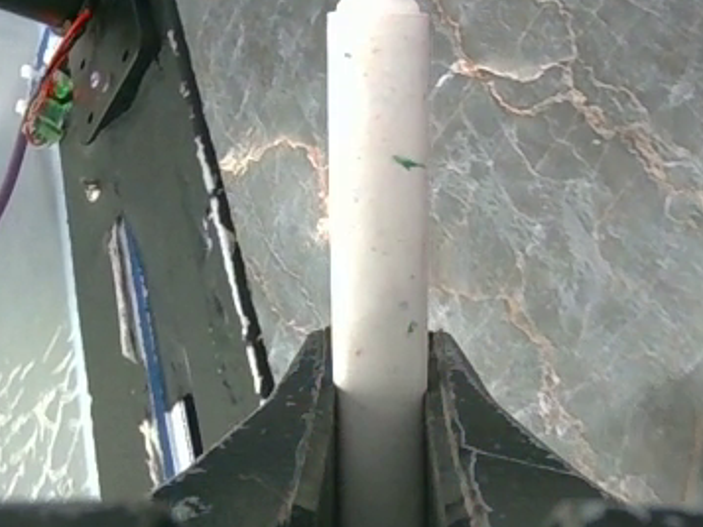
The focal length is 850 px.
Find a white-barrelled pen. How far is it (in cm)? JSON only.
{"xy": [379, 24], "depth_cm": 10.4}
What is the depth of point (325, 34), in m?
0.277
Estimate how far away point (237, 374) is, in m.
0.282
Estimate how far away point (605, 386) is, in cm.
17.3
